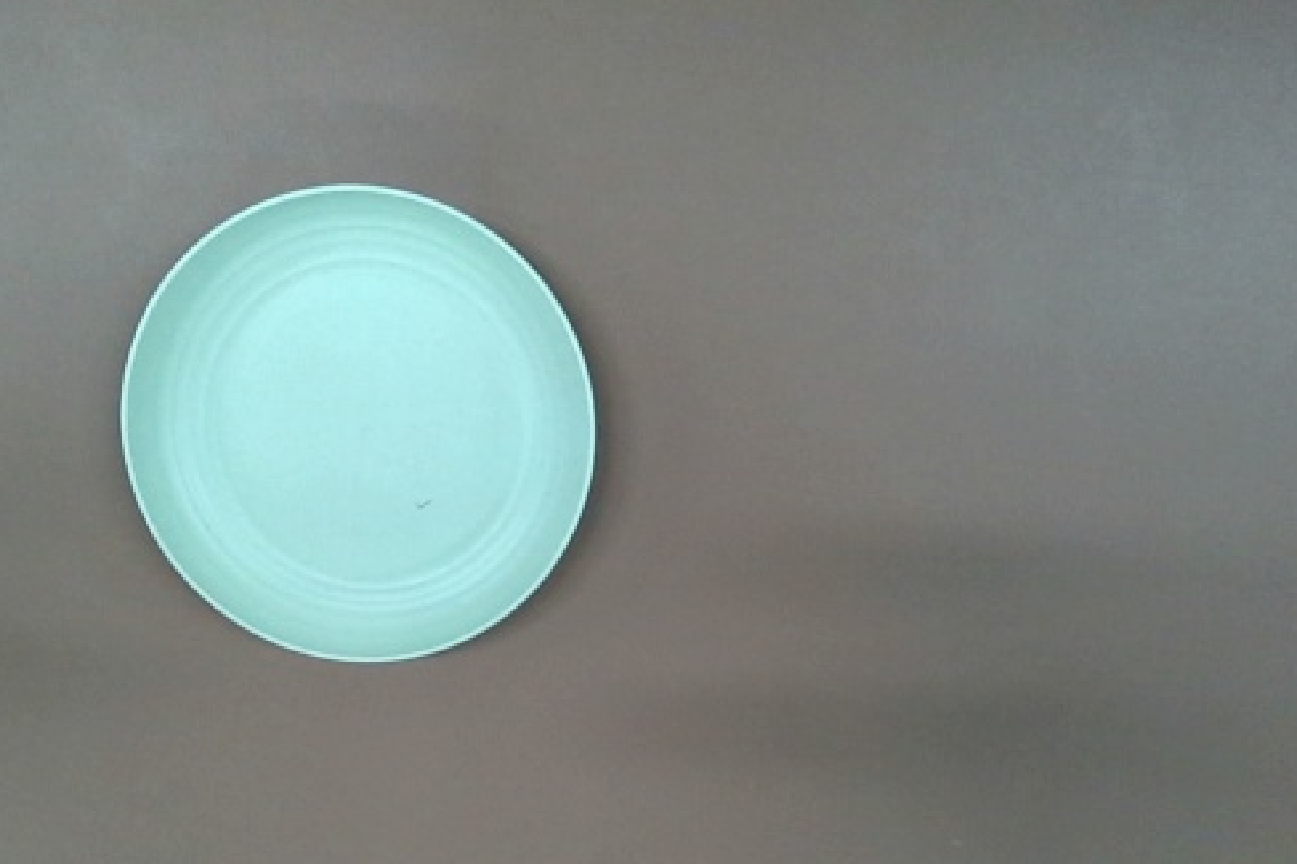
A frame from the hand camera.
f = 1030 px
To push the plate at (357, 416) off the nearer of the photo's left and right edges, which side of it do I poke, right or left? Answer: right
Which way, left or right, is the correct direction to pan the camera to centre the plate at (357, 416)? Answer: left
